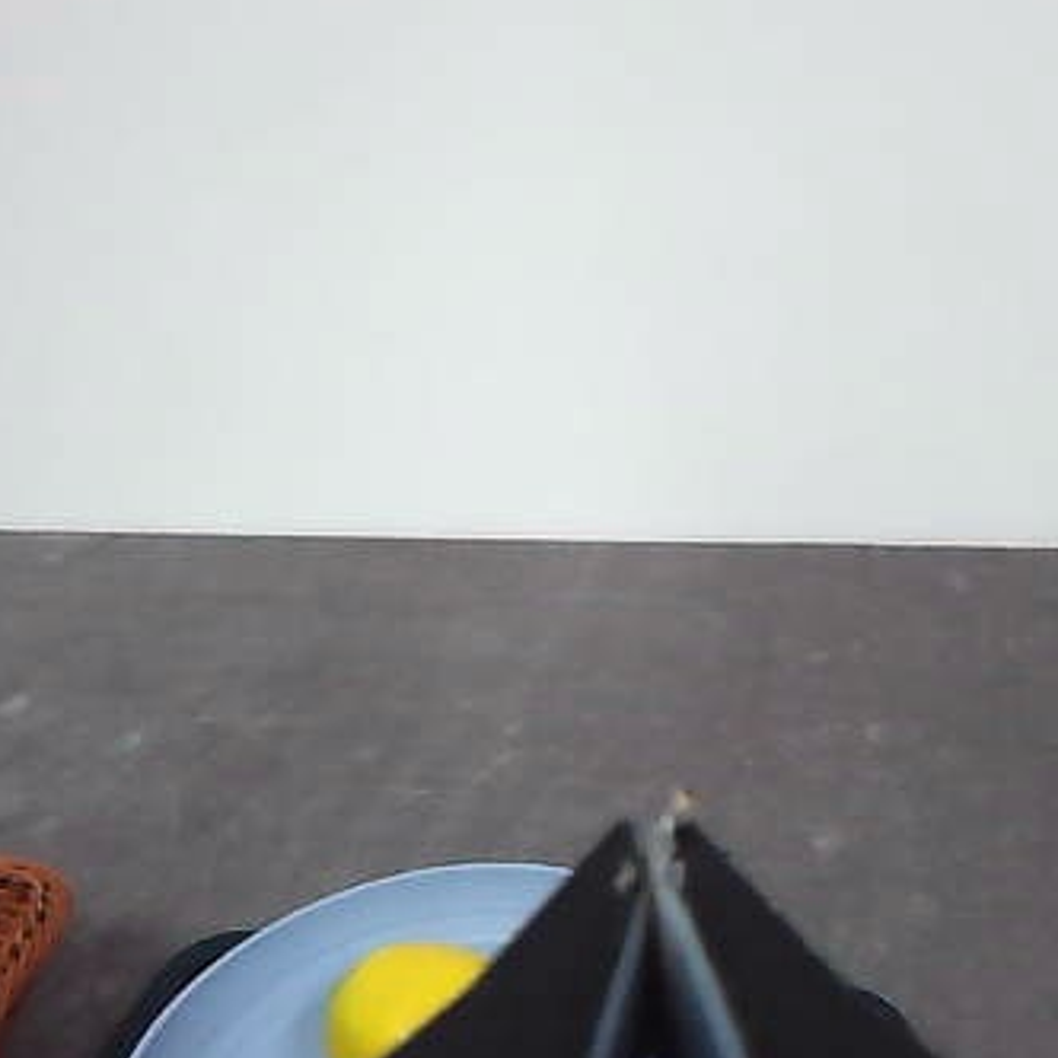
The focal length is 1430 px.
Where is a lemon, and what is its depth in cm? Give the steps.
Position in the image: (403, 986)
Opposite edges: (326, 1047), (451, 943)
Span in the image = √((451 - 326)² + (1047 - 943)²) = 163 px
Real span ≈ 4.6 cm
Depth = focal length · real span / span in the image = 1430 · 4.6 / 163 = 40.4 cm
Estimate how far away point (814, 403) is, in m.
0.787
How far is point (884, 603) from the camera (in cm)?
74.9
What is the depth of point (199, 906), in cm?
56.3
